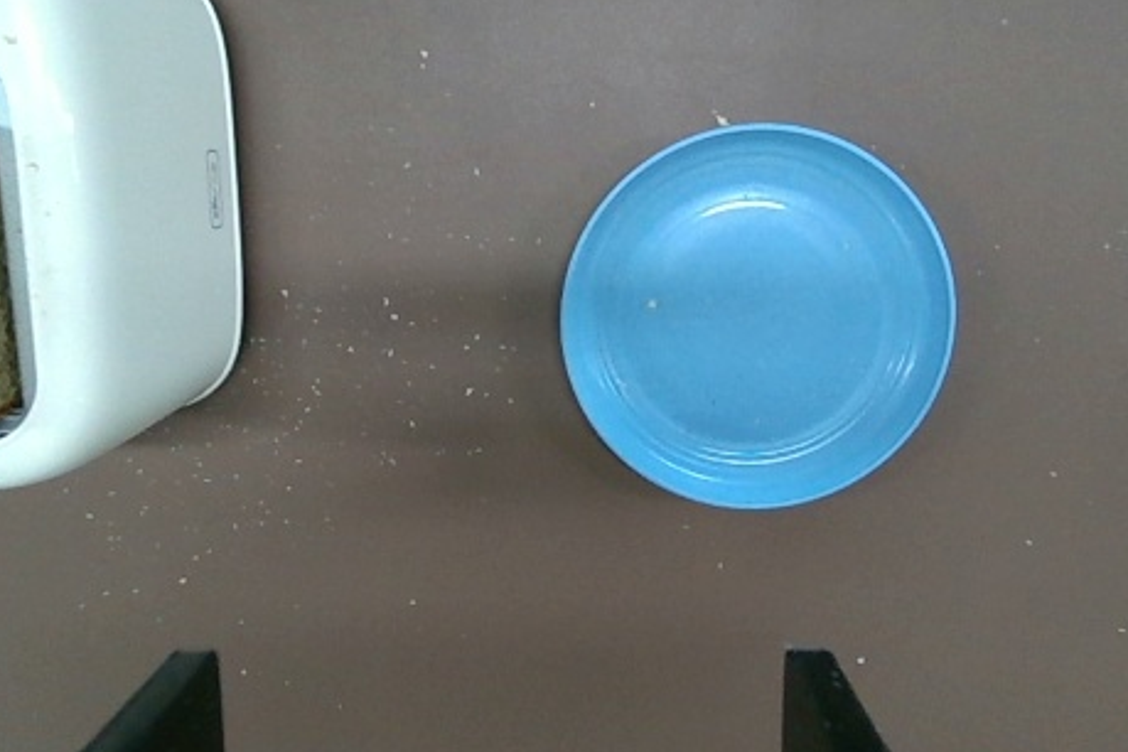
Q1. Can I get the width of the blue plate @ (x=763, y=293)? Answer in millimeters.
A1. That'd be about 199 millimeters.

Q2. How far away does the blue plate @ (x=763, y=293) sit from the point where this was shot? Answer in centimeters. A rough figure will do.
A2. Close to 50 centimeters.

